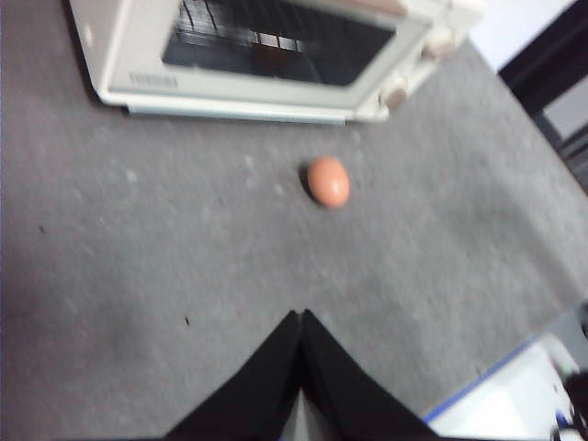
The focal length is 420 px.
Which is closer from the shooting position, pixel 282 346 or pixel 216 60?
pixel 282 346

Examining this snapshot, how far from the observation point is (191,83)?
37.8 centimetres

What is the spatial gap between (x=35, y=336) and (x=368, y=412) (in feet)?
0.889

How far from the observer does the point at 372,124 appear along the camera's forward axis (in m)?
0.606

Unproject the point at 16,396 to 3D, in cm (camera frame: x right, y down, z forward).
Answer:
(-16.9, 10.4, 24.7)

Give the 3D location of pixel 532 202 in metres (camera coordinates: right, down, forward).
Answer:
(0.411, -0.033, 0.745)

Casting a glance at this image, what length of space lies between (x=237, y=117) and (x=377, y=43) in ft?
0.537

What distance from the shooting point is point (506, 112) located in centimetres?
90.9

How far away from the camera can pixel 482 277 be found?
0.552m

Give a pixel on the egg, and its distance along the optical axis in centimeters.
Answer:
(328, 180), 44.6 centimeters

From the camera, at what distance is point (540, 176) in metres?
0.822

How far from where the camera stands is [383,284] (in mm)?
452

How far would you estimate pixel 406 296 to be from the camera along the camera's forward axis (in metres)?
0.460

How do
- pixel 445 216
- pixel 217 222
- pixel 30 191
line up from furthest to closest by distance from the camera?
pixel 445 216 → pixel 217 222 → pixel 30 191

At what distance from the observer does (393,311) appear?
43.9cm

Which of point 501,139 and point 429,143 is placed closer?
point 429,143

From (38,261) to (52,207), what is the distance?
4.5 centimetres

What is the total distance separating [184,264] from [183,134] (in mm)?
142
